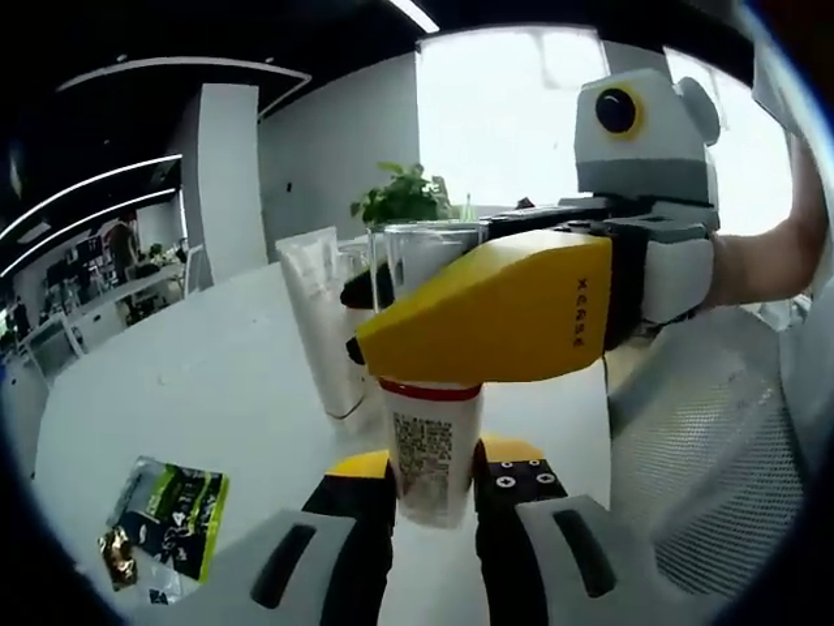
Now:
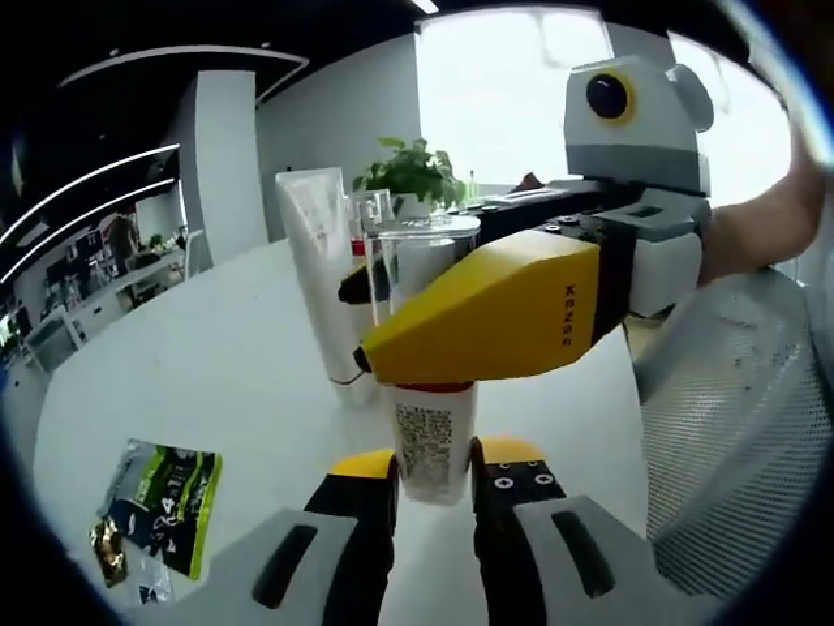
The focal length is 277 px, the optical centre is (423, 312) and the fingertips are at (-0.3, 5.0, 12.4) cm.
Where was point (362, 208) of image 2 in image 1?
[355, 262]
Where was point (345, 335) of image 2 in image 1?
[341, 374]
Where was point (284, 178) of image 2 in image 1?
[284, 243]
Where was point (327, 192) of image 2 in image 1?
[323, 250]
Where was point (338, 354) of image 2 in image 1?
[333, 391]
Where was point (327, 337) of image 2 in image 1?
[324, 375]
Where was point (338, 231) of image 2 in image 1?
[332, 288]
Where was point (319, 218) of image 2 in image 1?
[315, 277]
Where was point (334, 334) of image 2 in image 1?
[330, 374]
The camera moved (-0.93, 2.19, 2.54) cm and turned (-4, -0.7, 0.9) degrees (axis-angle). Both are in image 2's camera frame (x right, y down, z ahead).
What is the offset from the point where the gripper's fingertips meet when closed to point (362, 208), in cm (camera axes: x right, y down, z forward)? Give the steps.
In image 1: (355, 262)
Lens distortion: too large to triangulate
Depth ≈ 19.8 cm
Right of the camera ≈ -4.7 cm
Down from the camera ≈ -8.0 cm
Offset = (right, down, depth) - fingertips = (-4.7, -8.0, 19.8) - (-0.3, 5.0, 12.4) = (-4.4, -13.0, 7.4) cm
Between the fingers? no
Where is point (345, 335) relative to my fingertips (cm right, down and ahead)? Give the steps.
In image 1: (341, 374)
Lens distortion: too large to triangulate
Depth ≈ 19.3 cm
Right of the camera ≈ -5.6 cm
Down from the camera ≈ 1.6 cm
Offset = (right, down, depth) - fingertips = (-5.6, 1.6, 19.3) - (-0.3, 5.0, 12.4) = (-5.3, -3.4, 6.9) cm
Between the fingers? no
